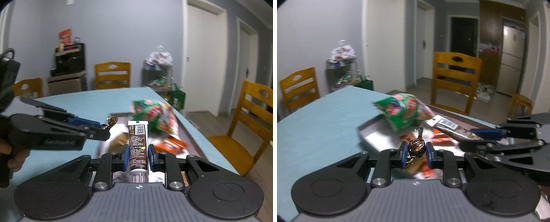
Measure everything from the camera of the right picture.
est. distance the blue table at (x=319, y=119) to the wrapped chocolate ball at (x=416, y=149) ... 41.0 centimetres
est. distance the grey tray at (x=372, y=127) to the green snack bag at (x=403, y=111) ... 9.2 centimetres
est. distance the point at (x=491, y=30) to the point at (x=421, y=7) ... 192.5 centimetres
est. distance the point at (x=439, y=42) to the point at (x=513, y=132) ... 368.6 centimetres
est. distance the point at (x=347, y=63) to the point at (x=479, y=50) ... 336.1 centimetres
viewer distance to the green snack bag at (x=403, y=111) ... 28.2 centimetres
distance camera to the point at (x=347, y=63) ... 118.7 centimetres
